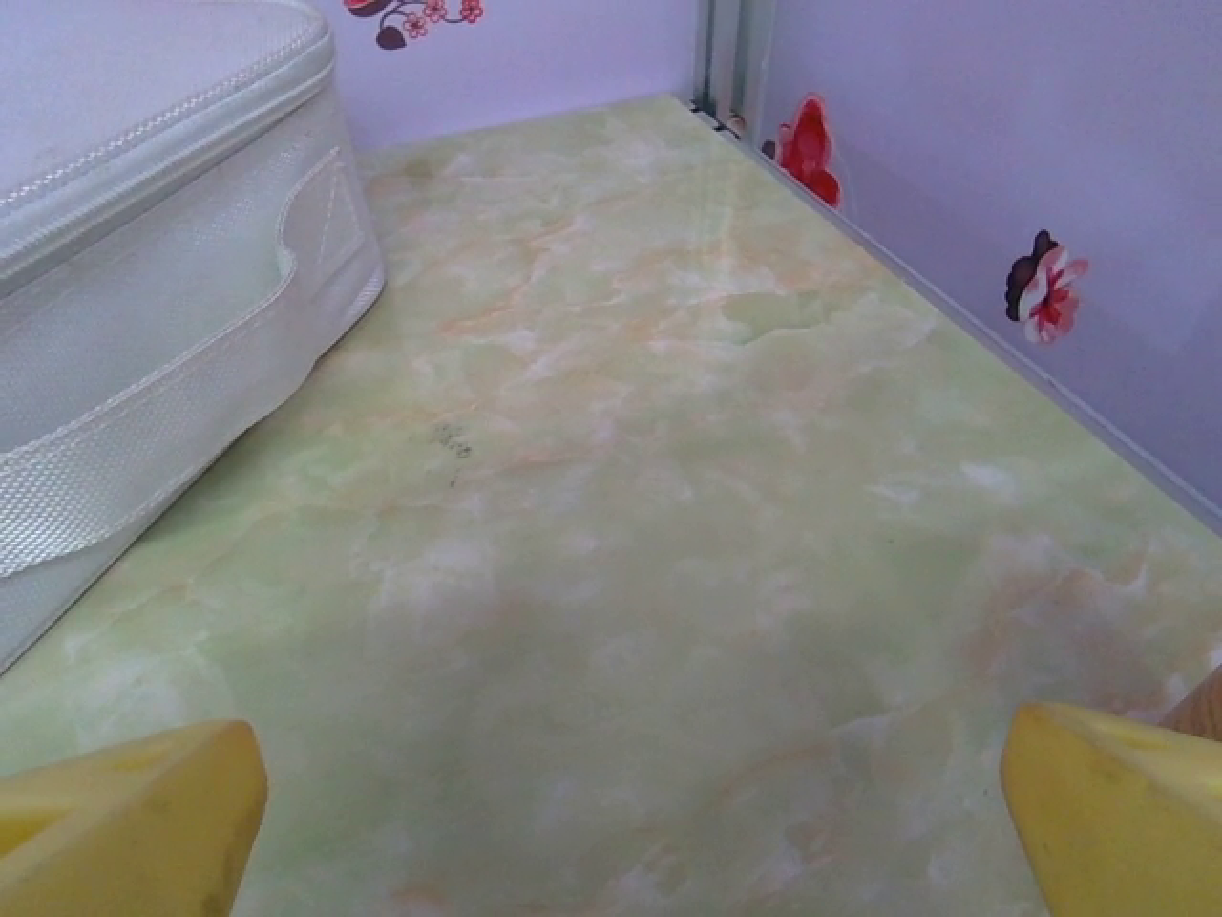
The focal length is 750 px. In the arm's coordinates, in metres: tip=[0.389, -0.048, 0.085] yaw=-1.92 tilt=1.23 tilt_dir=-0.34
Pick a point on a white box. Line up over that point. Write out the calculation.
White box: at (153, 230)
Where the gripper would land: (638, 913)
Gap right in the image ~ -0.113 m
Gap up in the image ~ 0.126 m
Image right, in the arm's axes = (cos(yaw), sin(yaw)) = (cos(-1.92), sin(-1.92)) = (-0.342, -0.940)
Image up, in the arm's axes = (-sin(yaw), cos(yaw)) = (0.940, -0.342)
Move = gap right * image right + gap up * image up = -0.113 * (-0.342, -0.940) + 0.126 * (0.940, -0.342) = (0.157, 0.063) m
Target = tip + move = (0.389, -0.048) + (0.157, 0.063) = (0.546, 0.015) m
Length of the move = sqrt(0.157**2 + 0.063**2) = 0.169 m
Lined up before moving (within 0.02 m)? 0.169 >= 0.02, so no
